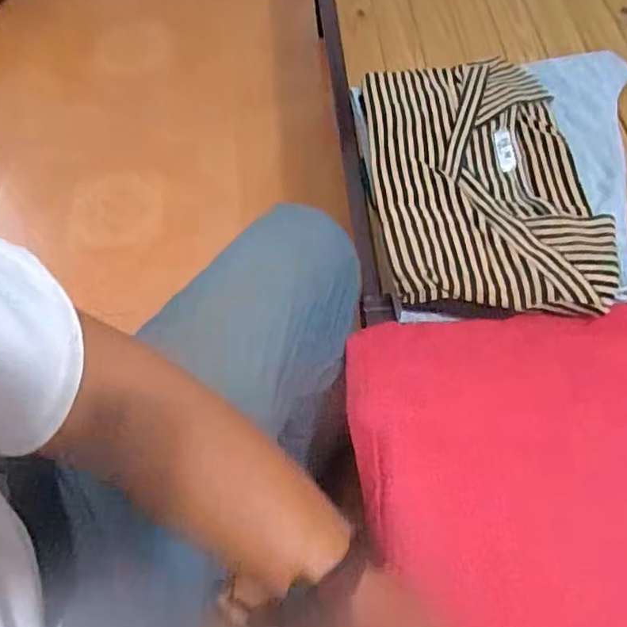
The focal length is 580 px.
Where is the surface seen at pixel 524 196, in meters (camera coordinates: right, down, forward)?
(0.209, -0.116, 0.568)

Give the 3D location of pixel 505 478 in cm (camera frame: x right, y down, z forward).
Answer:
(15.9, 13.7, 47.8)

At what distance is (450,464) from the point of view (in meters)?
0.484

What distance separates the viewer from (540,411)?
1.602 feet

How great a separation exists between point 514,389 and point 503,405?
17mm

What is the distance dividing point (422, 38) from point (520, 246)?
2.389 feet

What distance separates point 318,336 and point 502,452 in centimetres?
18.6

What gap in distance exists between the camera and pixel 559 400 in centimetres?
48.8

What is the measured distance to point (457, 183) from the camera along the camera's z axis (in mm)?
580

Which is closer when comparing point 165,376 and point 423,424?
point 165,376

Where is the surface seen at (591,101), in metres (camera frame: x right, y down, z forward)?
(0.315, -0.241, 0.648)

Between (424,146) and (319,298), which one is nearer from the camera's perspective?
(319,298)

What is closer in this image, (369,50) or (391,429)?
(391,429)

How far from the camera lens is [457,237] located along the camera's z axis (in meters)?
0.546

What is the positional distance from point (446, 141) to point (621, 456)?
346mm

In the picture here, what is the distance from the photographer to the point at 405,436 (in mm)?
489

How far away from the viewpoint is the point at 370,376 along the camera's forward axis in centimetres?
50.6

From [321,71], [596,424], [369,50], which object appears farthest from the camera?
[321,71]

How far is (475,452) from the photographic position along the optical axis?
1.593ft

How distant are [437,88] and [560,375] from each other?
1.191ft

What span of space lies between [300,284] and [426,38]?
80.0 cm

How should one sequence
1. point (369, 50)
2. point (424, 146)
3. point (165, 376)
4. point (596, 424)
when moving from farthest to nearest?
1. point (369, 50)
2. point (424, 146)
3. point (596, 424)
4. point (165, 376)

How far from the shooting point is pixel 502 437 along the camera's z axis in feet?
1.594
